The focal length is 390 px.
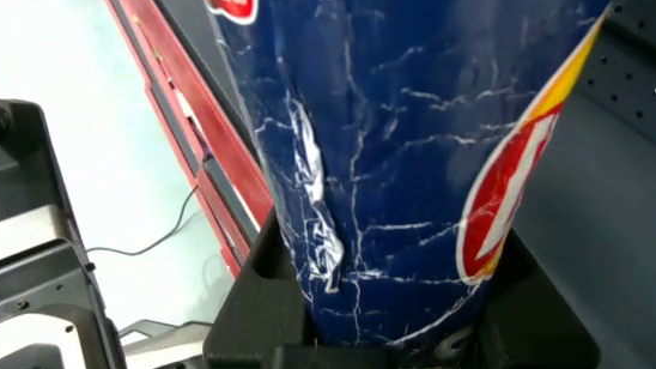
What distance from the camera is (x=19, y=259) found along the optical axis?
0.402 m

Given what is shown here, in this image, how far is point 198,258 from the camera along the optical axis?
110.1 centimetres

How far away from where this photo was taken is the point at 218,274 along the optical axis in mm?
1068

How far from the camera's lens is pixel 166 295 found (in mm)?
1065

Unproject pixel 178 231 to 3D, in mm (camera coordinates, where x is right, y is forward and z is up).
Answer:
(-427, 1150, -135)

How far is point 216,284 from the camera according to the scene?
1057mm

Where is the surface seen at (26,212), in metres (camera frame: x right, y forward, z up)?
(-0.318, 0.428, -0.030)

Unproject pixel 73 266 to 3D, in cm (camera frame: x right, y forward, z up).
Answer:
(-26.0, 41.4, -8.4)

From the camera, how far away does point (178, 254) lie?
3.664 feet

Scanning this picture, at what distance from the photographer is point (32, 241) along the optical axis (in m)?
0.409

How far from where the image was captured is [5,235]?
16.21 inches

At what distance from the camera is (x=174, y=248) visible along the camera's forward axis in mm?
1127

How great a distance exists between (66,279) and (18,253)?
0.170 feet
